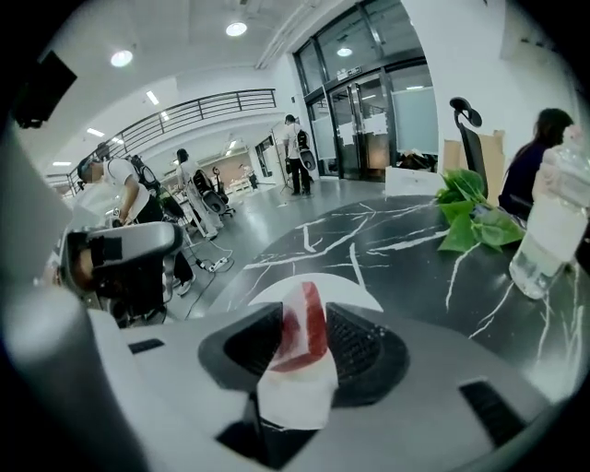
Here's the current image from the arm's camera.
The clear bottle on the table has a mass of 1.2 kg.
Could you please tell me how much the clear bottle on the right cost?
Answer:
I'm sorry, but the photo doesn't show what the bottle cost.
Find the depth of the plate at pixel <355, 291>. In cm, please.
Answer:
Approximately 14.2 centimetres
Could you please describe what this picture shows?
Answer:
A gripper holds a red and white item above a dark, white-veined table with green leaves and a clear bottle on it, while several people are in the bright room beyond.
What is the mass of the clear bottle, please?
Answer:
It is 1.2 kg.
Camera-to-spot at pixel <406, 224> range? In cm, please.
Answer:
Approximately 23.9 centimetres
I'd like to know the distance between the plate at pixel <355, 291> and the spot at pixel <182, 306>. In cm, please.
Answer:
Approximately 181.3 centimetres
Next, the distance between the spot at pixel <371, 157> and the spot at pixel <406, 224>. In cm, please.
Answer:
Approximately 362.2 centimetres
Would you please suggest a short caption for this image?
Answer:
Gripper at work over a marbled table
